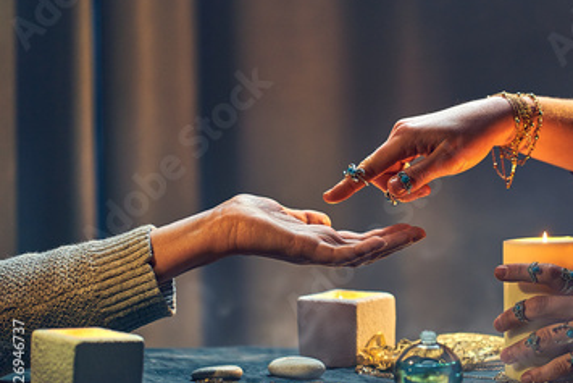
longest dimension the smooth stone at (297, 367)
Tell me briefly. About 1.8 inches, I think.
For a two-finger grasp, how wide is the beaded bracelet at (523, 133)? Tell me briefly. About 2.3 inches across.
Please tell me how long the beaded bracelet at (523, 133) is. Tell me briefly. close to 3.5 inches
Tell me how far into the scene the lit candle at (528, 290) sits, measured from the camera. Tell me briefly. That's 37.5 inches.
